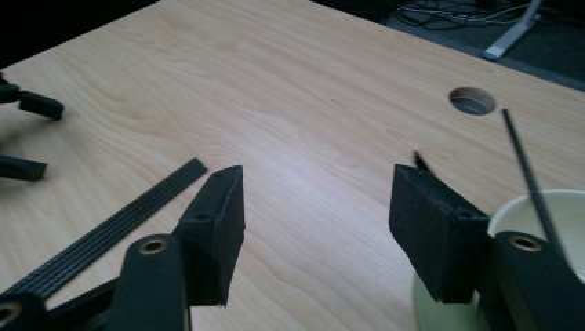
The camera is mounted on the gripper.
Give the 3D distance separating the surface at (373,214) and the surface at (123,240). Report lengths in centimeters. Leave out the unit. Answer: 21.7
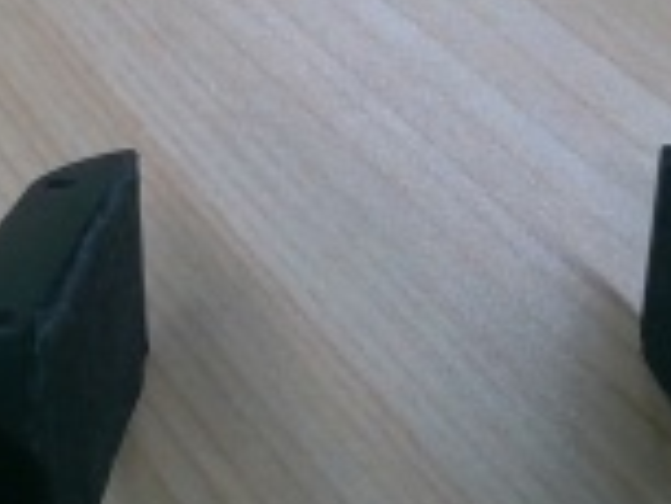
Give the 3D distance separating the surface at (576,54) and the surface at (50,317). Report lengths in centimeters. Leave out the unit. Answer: 8.5
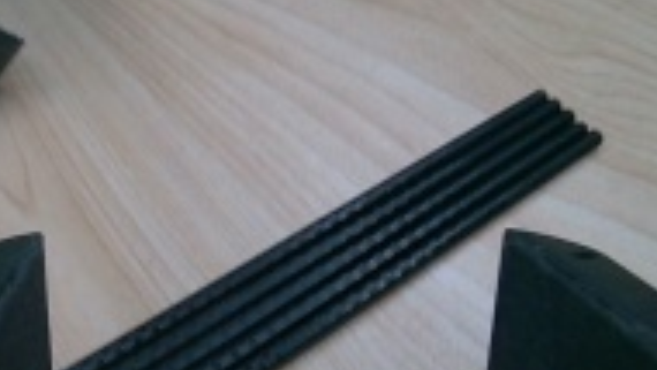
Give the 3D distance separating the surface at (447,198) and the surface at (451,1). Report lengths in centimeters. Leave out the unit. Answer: 8.1
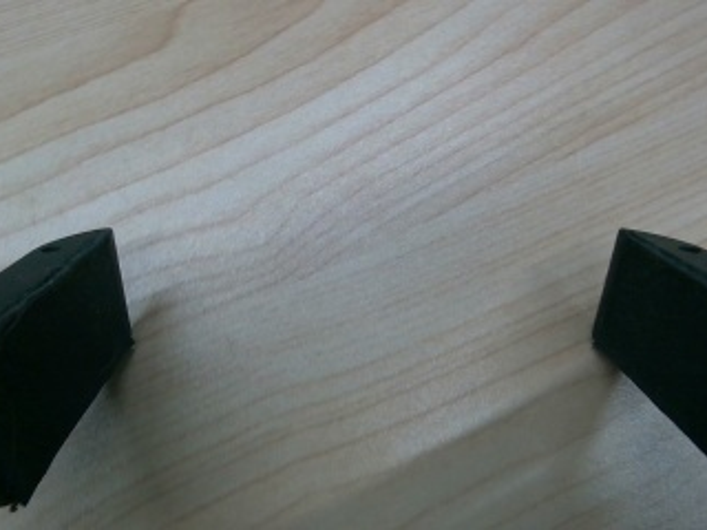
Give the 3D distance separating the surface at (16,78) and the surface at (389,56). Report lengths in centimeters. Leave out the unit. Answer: 9.3
